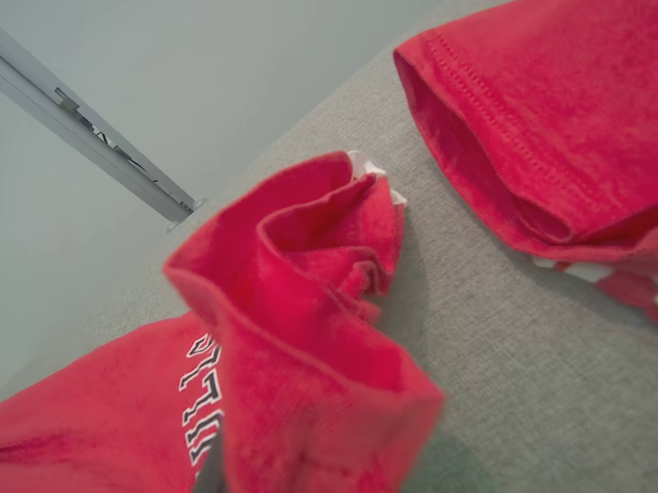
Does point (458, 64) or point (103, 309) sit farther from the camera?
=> point (103, 309)
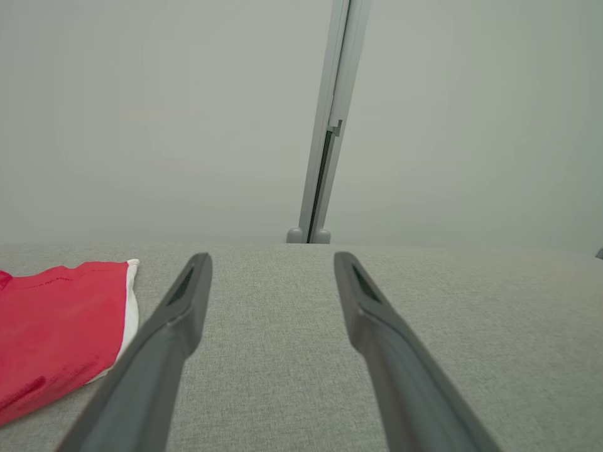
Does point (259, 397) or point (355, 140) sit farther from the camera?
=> point (355, 140)
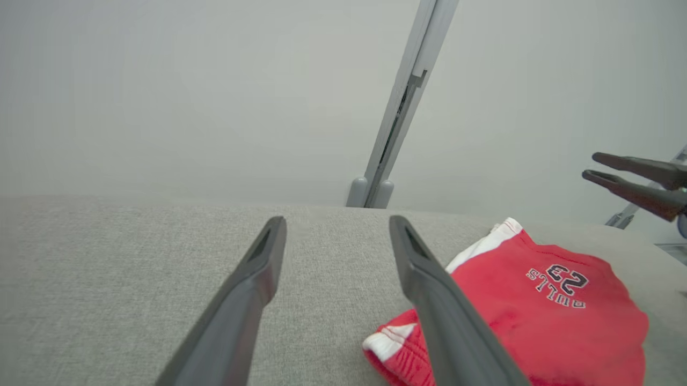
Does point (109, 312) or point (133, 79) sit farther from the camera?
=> point (133, 79)
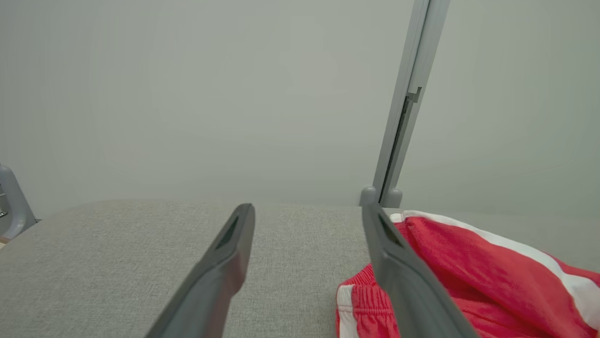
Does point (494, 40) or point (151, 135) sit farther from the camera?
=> point (151, 135)
